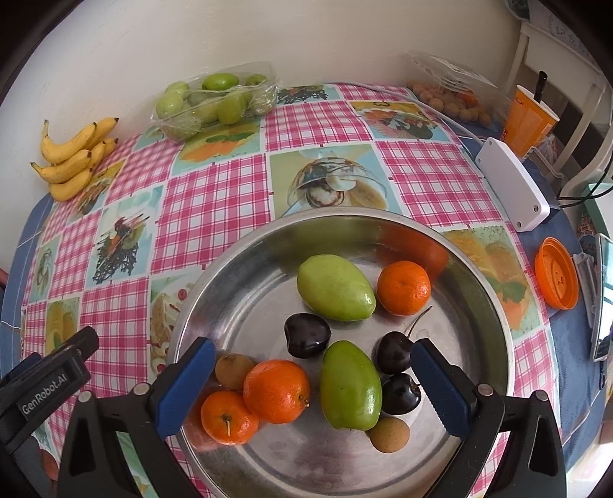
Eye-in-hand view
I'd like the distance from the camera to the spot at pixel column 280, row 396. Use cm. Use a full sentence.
In camera coordinates, the spot at pixel column 280, row 396 has a depth of 11.3 centimeters.
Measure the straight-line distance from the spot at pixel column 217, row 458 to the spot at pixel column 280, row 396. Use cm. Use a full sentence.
Between the spot at pixel column 217, row 458 and the spot at pixel column 280, row 396, the distance is 7.1 centimeters.
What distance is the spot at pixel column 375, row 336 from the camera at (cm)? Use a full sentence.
The spot at pixel column 375, row 336 has a depth from the camera of 15.7 centimeters.
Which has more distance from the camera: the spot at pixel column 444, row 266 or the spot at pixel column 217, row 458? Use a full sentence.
Of the spot at pixel column 217, row 458 and the spot at pixel column 444, row 266, the one with the larger depth is the spot at pixel column 444, row 266.
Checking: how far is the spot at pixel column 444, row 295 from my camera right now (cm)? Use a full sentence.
The z-distance from the camera to the spot at pixel column 444, row 295 is 15.7 centimeters.
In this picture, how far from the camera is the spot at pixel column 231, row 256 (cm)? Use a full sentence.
The spot at pixel column 231, row 256 appears at a camera distance of 15.0 centimeters.
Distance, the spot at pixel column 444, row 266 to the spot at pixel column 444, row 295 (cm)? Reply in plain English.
Straight-line distance, the spot at pixel column 444, row 266 to the spot at pixel column 444, row 295: 2.3 centimeters.
